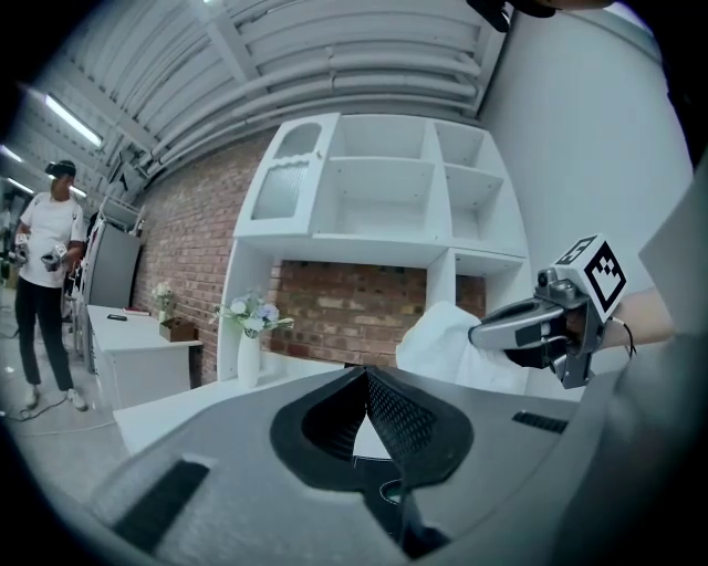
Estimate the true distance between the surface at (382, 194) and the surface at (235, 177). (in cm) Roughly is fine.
115 cm

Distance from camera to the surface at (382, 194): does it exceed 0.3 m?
yes

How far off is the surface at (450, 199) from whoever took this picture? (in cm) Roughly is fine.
63 cm

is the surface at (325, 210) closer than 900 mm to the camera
yes

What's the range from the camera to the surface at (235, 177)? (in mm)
965 mm

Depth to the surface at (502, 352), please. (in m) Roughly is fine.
0.16 m

